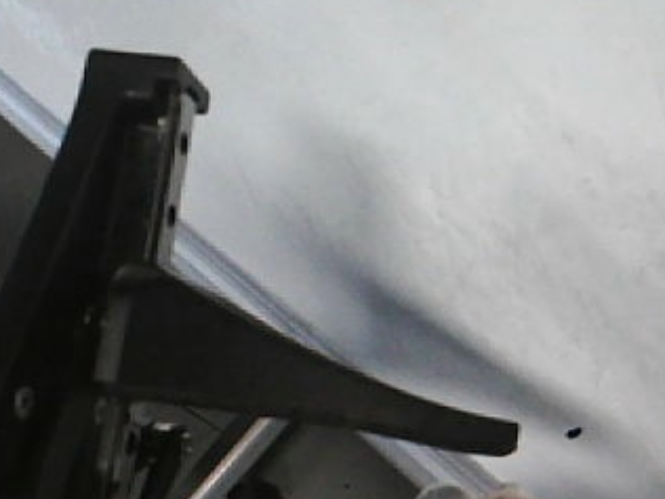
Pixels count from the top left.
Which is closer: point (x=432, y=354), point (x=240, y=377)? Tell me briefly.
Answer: Point (x=240, y=377), by the look of it.
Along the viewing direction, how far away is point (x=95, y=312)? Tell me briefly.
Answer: It's roughly 8 inches from the lens.
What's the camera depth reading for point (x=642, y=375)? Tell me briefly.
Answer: Estimated at 9 inches.
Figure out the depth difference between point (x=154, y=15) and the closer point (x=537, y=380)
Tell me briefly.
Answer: That's about 4 inches.
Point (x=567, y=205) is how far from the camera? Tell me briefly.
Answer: About 9 inches from the camera.
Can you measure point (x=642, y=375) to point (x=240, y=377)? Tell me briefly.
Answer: I get 4 inches.
